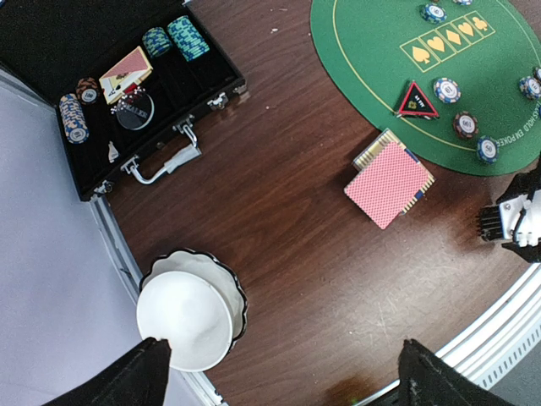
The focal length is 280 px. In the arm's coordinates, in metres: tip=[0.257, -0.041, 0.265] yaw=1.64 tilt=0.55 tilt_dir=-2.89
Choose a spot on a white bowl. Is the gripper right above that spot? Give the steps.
White bowl: at (181, 309)
Where the gripper would land: (303, 279)
Gap right in the picture ≈ -0.132 m
Gap up in the picture ≈ -0.032 m
Picture right, in the arm's axes = (cos(yaw), sin(yaw)) = (cos(1.64), sin(1.64)) = (-0.069, 0.998)
Picture up, in the arm's axes = (-sin(yaw), cos(yaw)) = (-0.998, -0.069)
Move = gap right × picture right + gap up × picture up = -0.132 × (-0.069, 0.998) + (-0.032) × (-0.998, -0.069) = (0.041, -0.130) m
Target = tip + move = (0.257, -0.041) + (0.041, -0.130) = (0.298, -0.171) m
Length of the move = √(0.041² + (-0.130)²) = 0.136 m
Lined up (within 0.02 m)? 0.136 ≥ 0.02, so no
